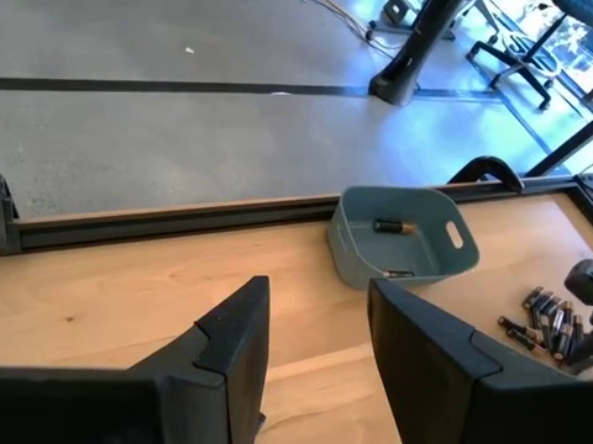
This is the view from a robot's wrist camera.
Q: What's the spatial distance between the spot at pixel column 78, row 196 and the grey-blue rounded dish near column 400, row 234?
A: Approximately 3.9 feet.
Q: How much is the distance from the spot at pixel column 241, row 25 to the spot at pixel column 361, row 20?
A: Approximately 3.1 feet.
Q: Under 0.71 feet from the camera, the grey-blue rounded dish near column 400, row 234?
A: No.
Q: Compute the depth of the spot at pixel column 524, row 61 in camera coordinates.
A: Approximately 9.8 feet.
